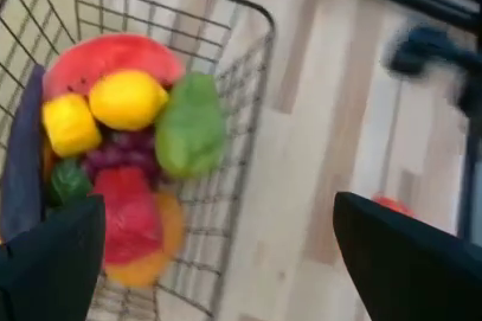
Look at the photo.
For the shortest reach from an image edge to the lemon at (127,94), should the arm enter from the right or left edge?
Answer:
left
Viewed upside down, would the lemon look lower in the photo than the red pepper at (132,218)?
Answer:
yes
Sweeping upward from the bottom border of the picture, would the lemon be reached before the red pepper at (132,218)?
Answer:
no
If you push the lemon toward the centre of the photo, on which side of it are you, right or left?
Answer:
left
